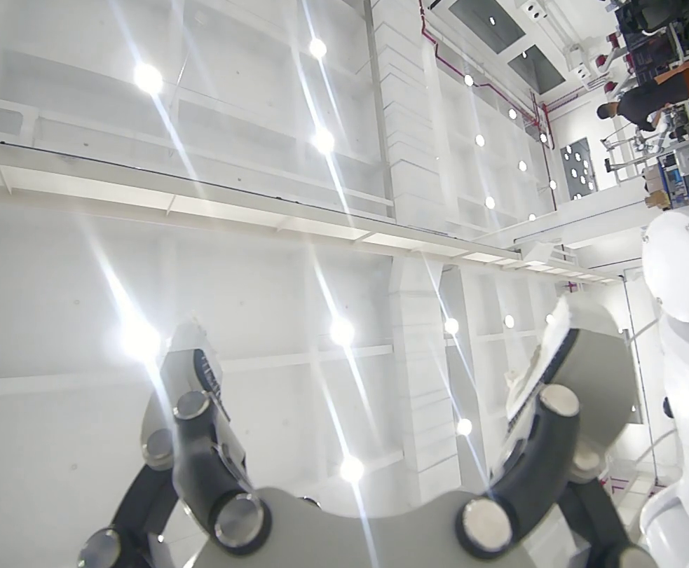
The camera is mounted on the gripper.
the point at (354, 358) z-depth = 3.9 meters
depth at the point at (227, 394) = 3.1 meters
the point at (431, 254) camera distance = 4.6 meters
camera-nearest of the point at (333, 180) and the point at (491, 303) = the point at (333, 180)
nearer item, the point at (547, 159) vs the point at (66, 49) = the point at (66, 49)
